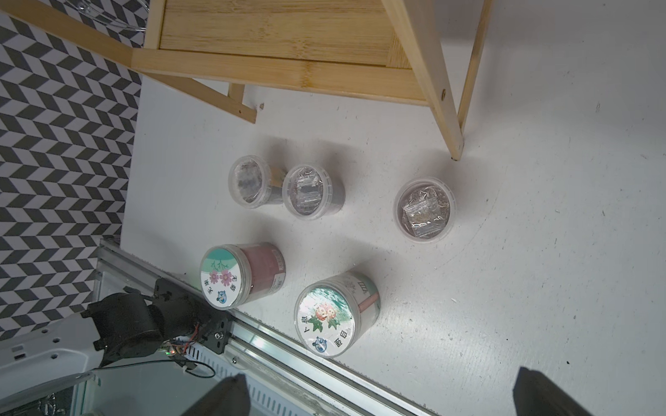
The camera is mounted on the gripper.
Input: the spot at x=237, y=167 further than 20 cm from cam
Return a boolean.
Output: true
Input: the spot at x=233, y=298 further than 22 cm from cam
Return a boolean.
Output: true
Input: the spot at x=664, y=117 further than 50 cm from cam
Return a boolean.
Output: false
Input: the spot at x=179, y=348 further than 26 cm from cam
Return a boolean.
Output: true
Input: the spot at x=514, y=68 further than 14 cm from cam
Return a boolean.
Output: true
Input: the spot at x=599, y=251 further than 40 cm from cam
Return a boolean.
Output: false
